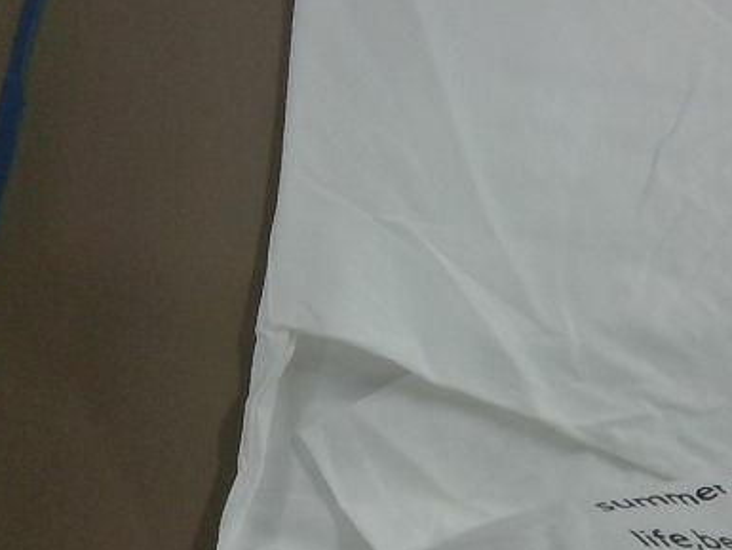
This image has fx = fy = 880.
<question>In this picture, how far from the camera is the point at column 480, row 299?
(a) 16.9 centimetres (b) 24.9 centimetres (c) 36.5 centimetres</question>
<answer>c</answer>
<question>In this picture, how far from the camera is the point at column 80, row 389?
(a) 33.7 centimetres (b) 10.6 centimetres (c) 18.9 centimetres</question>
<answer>a</answer>
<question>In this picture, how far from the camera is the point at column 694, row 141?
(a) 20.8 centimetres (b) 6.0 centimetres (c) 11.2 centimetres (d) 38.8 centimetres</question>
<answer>d</answer>
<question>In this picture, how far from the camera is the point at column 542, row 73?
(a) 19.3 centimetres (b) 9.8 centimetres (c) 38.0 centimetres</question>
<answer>c</answer>
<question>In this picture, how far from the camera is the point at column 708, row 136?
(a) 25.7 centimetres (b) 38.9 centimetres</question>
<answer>b</answer>
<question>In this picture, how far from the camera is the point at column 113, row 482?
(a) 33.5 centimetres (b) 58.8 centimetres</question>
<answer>a</answer>
